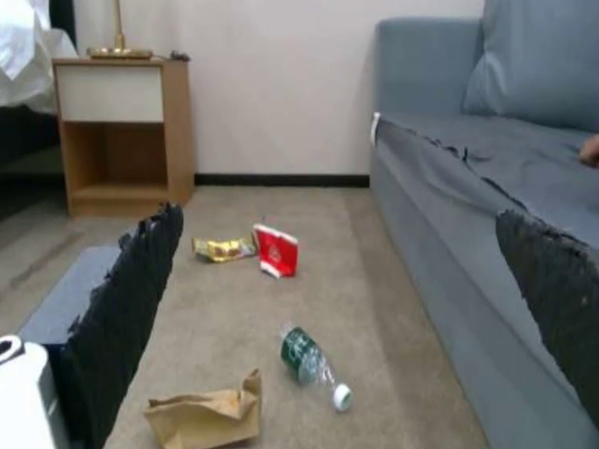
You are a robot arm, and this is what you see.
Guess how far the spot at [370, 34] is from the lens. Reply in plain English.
The z-distance from the camera to the spot at [370, 34] is 1715 mm.

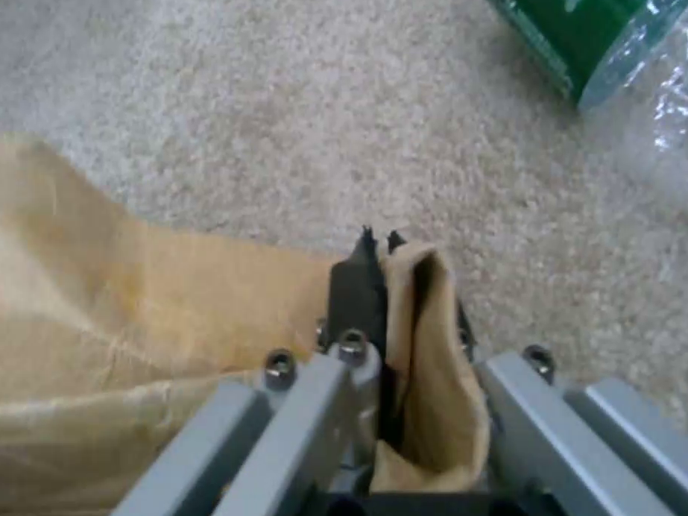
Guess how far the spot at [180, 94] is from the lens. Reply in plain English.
The z-distance from the camera to the spot at [180, 94] is 189 mm.

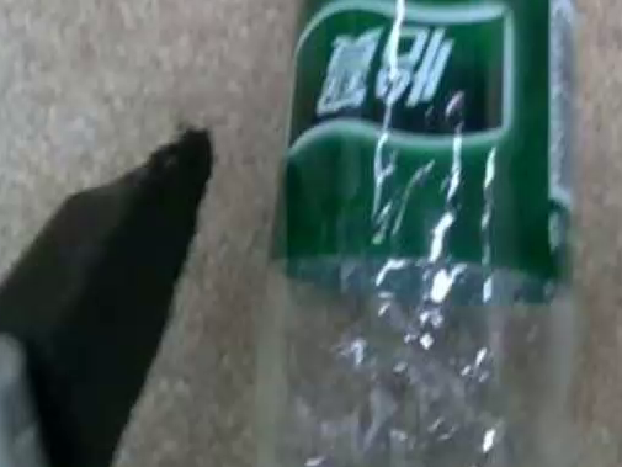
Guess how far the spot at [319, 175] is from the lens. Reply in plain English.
The z-distance from the camera to the spot at [319, 175] is 112 mm.

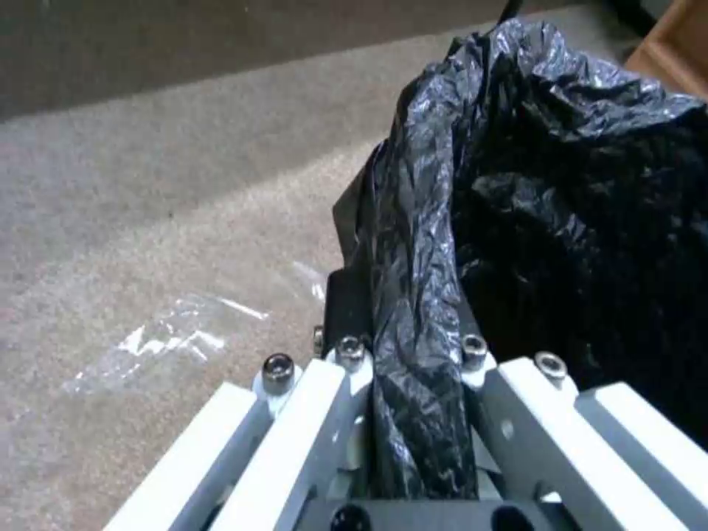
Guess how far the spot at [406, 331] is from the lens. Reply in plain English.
The z-distance from the camera to the spot at [406, 331] is 102 mm.

